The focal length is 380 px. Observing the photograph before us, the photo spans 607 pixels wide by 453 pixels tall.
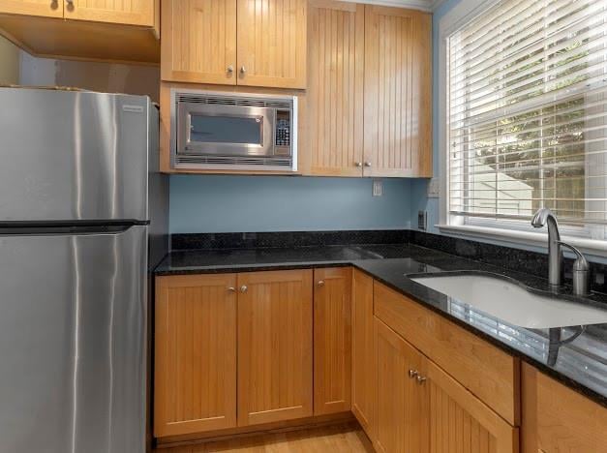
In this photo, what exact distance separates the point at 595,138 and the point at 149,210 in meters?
1.73

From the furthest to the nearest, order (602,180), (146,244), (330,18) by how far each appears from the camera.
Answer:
(330,18)
(146,244)
(602,180)

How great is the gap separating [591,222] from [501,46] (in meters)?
0.93

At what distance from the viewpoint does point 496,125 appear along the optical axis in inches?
71.5

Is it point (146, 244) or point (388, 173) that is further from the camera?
point (388, 173)

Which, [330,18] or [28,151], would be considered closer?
[28,151]

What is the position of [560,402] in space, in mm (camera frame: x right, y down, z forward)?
(485, 332, 720)

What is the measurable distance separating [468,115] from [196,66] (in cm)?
144

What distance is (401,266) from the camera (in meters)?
1.76

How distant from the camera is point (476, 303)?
1.62 m

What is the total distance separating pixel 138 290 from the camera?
156 centimetres

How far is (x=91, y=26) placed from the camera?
177 centimetres

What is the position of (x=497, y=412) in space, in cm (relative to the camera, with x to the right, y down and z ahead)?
(46, 44, 90)

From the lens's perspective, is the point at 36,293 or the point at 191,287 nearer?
the point at 36,293

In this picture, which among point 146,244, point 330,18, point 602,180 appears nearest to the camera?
point 602,180

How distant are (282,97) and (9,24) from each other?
4.26 feet

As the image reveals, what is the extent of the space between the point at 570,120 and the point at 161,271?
1.76 metres

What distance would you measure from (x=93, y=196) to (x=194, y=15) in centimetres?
106

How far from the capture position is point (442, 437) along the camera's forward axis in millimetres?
1149

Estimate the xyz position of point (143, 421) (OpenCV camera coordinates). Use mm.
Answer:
(-668, 816, 1594)

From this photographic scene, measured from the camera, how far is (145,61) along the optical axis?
2.18 meters

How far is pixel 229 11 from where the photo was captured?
76.6 inches

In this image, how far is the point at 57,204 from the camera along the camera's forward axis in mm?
1469
